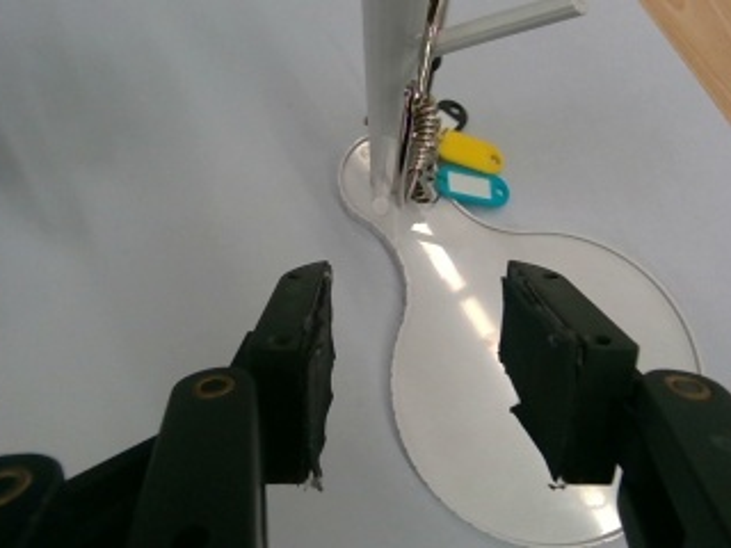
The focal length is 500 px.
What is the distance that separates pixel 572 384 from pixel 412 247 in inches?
8.27

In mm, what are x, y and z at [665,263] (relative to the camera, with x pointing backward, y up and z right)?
(-285, 6, 176)

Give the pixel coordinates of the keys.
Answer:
(419, 138)

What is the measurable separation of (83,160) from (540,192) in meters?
0.282

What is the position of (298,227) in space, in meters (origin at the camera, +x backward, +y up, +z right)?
(-0.298, 0.028, -0.040)

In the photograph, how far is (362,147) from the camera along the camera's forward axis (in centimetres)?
29.5

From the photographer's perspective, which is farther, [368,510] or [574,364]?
[368,510]

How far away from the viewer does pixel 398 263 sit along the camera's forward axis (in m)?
0.291

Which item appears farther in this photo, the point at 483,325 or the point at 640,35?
the point at 640,35

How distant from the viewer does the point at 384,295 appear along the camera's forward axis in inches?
11.37

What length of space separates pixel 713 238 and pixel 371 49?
0.245 m

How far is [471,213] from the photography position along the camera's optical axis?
29.2cm

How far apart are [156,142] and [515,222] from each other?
8.87 inches

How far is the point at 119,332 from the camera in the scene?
0.960 ft

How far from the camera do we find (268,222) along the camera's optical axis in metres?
0.299

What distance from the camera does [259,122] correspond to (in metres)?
0.310

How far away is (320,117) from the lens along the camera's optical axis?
0.309 metres

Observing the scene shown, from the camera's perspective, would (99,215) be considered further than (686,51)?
No
